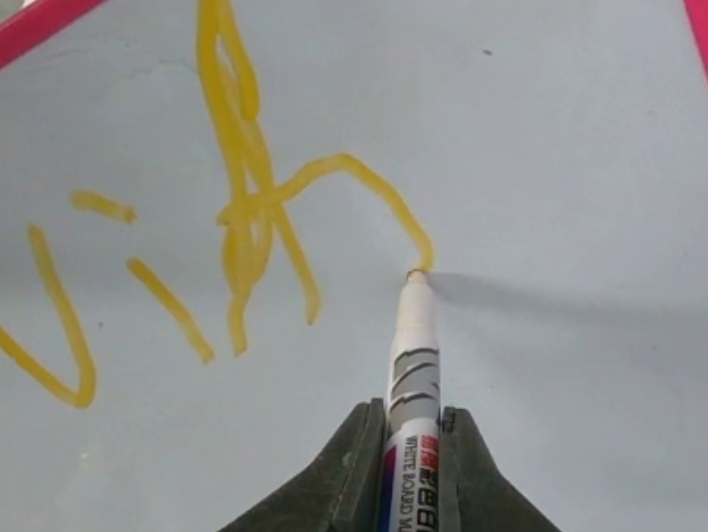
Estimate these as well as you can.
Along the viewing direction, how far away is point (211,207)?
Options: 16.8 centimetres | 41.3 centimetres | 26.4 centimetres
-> 16.8 centimetres
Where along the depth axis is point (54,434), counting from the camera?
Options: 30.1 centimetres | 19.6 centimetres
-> 19.6 centimetres
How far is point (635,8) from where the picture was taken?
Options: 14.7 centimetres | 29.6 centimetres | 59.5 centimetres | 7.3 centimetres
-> 14.7 centimetres
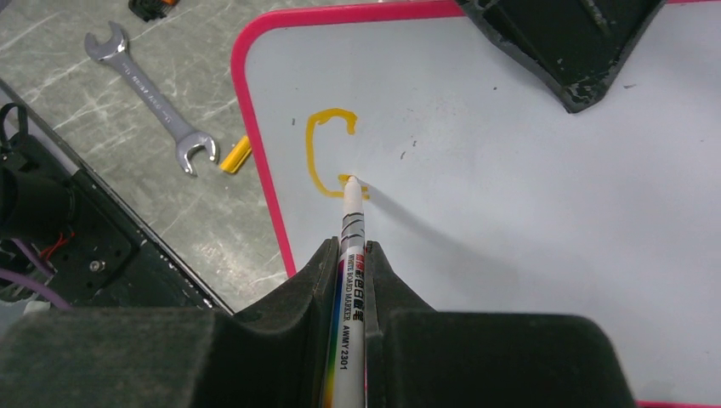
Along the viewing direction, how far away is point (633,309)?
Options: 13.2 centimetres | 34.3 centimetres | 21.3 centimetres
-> 21.3 centimetres
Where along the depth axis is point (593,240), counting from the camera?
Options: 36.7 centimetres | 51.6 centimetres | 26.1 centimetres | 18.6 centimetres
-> 18.6 centimetres
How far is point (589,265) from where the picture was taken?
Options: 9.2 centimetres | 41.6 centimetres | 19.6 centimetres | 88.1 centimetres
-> 19.6 centimetres
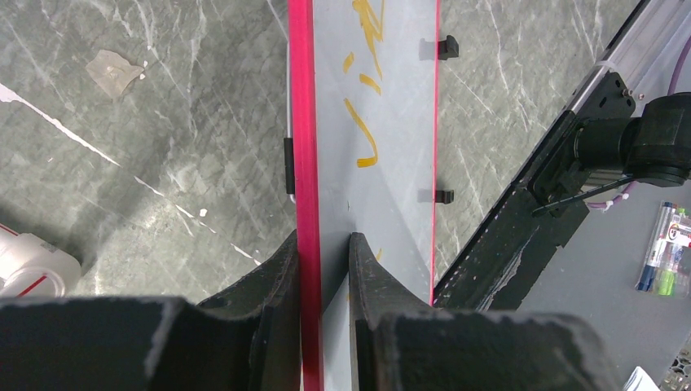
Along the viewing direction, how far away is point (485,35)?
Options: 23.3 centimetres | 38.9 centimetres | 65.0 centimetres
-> 38.9 centimetres
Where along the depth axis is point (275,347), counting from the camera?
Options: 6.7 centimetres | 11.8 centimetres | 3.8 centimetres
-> 6.7 centimetres
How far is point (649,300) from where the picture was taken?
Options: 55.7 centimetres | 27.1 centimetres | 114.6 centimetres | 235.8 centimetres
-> 55.7 centimetres
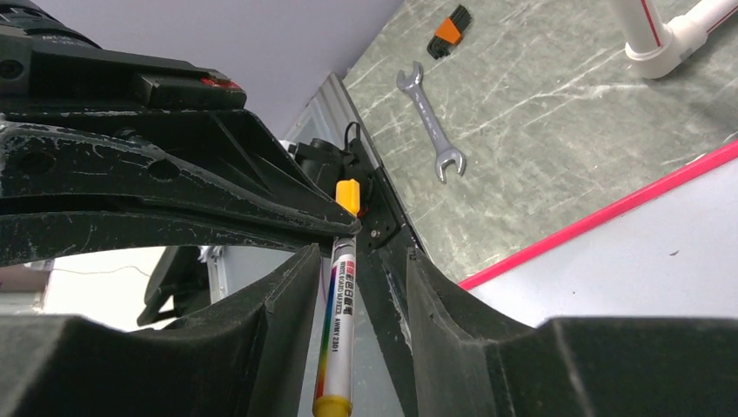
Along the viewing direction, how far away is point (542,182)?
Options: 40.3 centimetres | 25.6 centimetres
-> 40.3 centimetres
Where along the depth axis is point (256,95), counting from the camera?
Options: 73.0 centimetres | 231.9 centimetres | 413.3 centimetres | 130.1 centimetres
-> 73.0 centimetres
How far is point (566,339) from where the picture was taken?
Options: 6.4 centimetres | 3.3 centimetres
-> 3.3 centimetres
